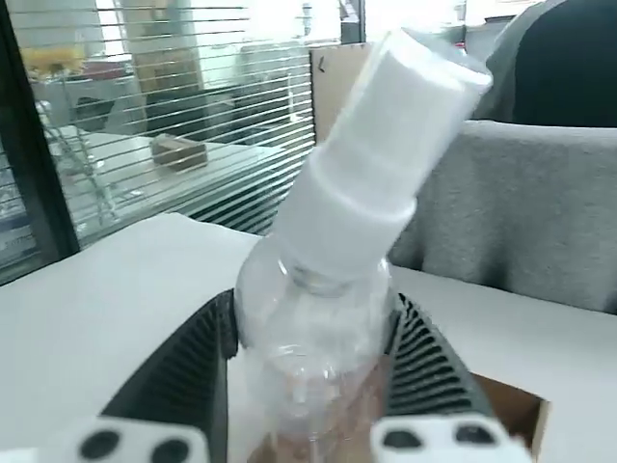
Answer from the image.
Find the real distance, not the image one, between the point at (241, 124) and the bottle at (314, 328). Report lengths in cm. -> 96.8
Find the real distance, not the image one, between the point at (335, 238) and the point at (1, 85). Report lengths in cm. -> 70.7
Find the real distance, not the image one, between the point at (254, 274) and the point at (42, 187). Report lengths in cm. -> 68.4
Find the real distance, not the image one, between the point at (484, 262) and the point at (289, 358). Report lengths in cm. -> 44.7
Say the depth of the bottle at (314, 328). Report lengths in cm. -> 11.5
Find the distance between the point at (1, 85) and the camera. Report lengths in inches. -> 23.7
